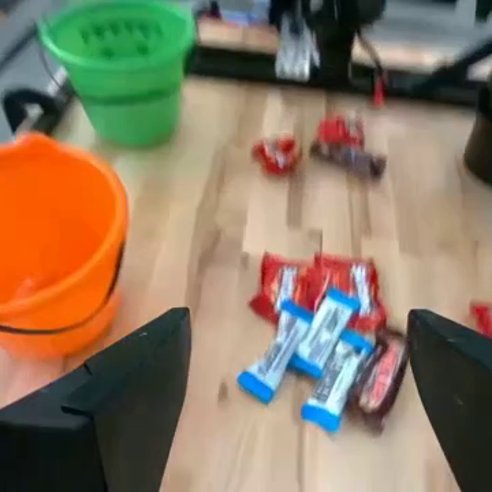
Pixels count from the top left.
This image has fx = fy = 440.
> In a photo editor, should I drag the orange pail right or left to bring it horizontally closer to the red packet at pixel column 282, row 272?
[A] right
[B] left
A
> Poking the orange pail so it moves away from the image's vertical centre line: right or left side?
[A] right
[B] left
A
